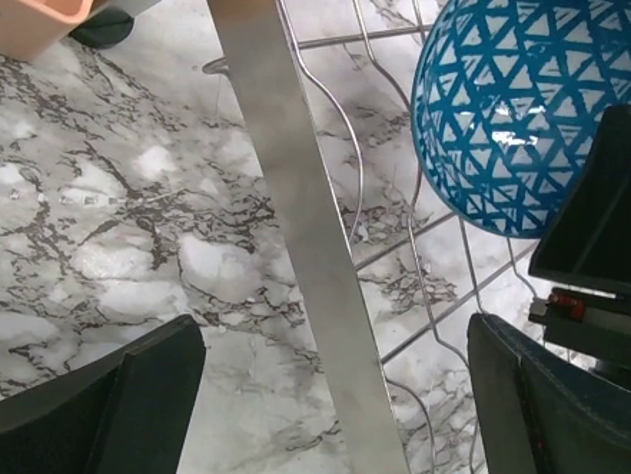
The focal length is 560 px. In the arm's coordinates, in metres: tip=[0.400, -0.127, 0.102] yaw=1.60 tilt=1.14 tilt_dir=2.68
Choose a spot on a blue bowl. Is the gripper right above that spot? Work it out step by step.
Blue bowl: at (577, 23)
Spot straight below the gripper: (174, 315)
Error right in the picture ≈ 0.118 m
Error up in the picture ≈ 0.117 m
Picture right, in the arm's axes = (cos(yaw), sin(yaw)) = (cos(1.60), sin(1.60)) = (-0.029, 1.000)
Picture up, in the arm's axes = (-sin(yaw), cos(yaw)) = (-1.000, -0.029)
Move = error right * picture right + error up * picture up = 0.118 * (-0.029, 1.000) + 0.117 * (-1.000, -0.029) = (-0.120, 0.115) m
New position = tip + move = (0.400, -0.127) + (-0.120, 0.115) = (0.280, -0.012) m
Length of the move = sqrt((-0.120)^2 + 0.115^2) = 0.166 m
Lined up (within 0.02 m)? 0.166 >= 0.02, so no
